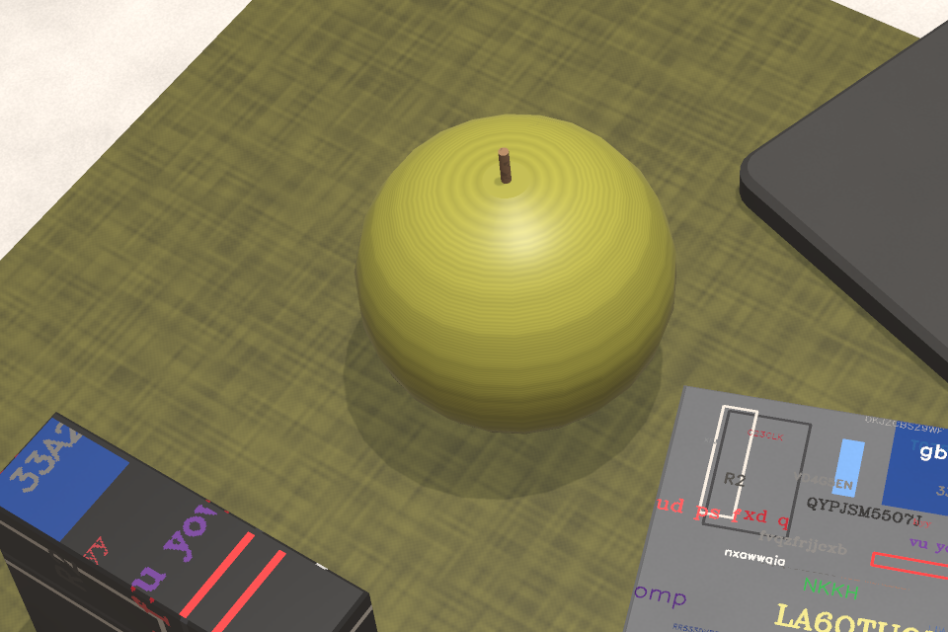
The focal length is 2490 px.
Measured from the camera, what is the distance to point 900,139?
0.658m

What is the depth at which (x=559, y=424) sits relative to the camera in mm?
599

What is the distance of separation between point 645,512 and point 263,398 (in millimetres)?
104

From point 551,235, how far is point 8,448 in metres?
0.159

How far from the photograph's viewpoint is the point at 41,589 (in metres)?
0.561

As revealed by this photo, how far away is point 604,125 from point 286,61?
94 mm

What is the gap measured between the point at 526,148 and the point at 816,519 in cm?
12.1

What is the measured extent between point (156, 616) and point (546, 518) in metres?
0.121

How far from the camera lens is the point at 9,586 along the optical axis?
611 millimetres

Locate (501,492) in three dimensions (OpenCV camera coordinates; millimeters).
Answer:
(7, 44, 616)

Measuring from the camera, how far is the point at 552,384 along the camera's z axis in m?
0.582

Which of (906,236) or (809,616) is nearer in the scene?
(809,616)

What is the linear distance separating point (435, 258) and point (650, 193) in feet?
0.191

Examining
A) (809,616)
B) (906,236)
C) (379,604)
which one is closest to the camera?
(809,616)

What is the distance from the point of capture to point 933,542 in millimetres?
517

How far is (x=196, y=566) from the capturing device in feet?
1.723

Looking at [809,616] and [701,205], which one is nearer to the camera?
[809,616]

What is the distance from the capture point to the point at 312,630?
1.686 feet

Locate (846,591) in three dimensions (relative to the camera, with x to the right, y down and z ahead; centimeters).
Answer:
(7.7, 5.7, 51.2)

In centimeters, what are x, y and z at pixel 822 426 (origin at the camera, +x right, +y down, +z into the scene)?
(7.5, 2.4, 53.6)

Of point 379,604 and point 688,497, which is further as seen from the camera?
point 379,604

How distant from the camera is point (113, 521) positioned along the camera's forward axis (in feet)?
1.750

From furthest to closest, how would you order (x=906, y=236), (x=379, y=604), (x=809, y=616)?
(x=906, y=236) > (x=379, y=604) > (x=809, y=616)
